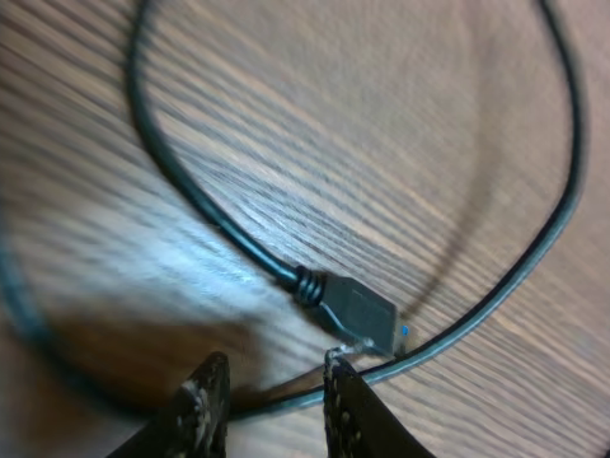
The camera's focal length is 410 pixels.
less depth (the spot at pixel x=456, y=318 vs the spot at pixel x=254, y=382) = spot at pixel x=254, y=382
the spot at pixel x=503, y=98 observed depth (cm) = 16.4
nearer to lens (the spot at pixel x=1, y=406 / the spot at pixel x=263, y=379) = spot at pixel x=1, y=406
